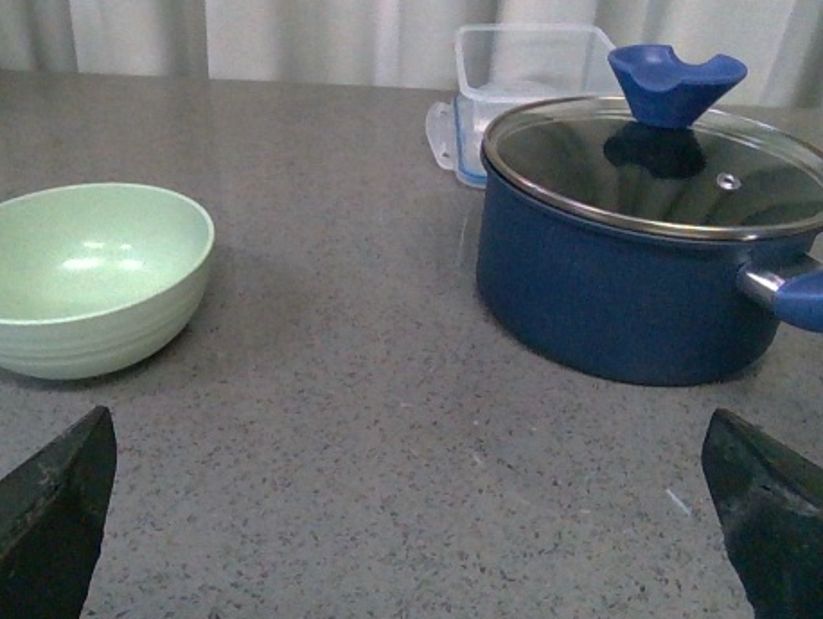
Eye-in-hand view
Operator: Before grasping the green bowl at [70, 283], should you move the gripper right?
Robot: no
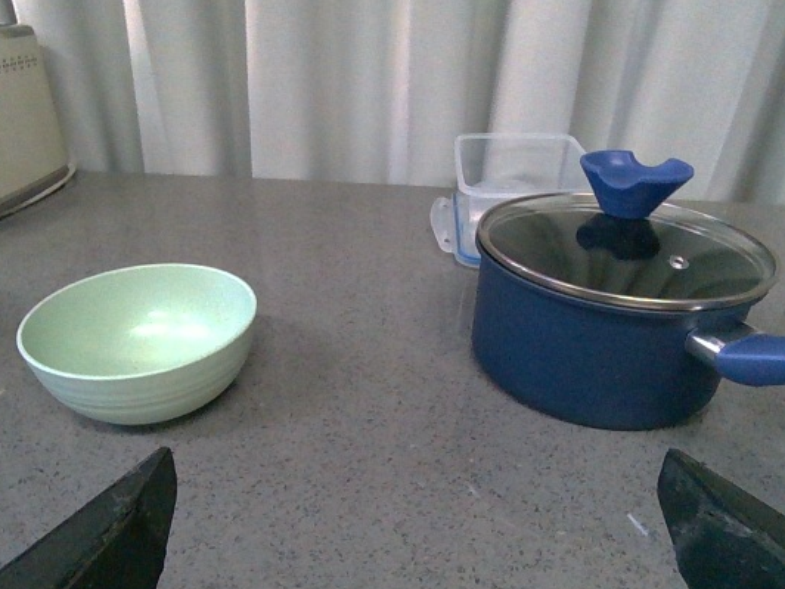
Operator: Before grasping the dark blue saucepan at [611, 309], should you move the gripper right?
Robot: yes
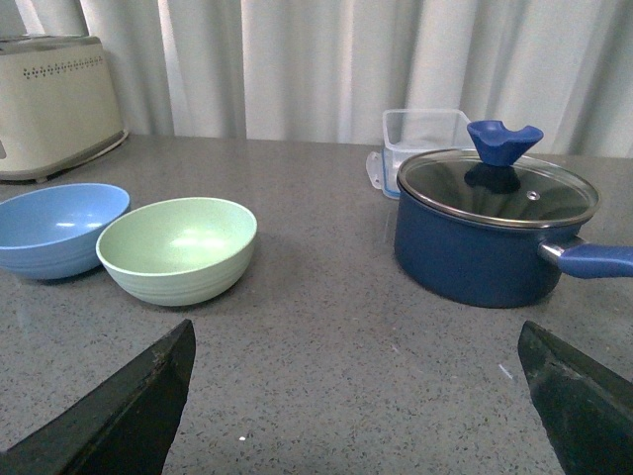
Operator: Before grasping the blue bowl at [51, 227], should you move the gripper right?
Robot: no
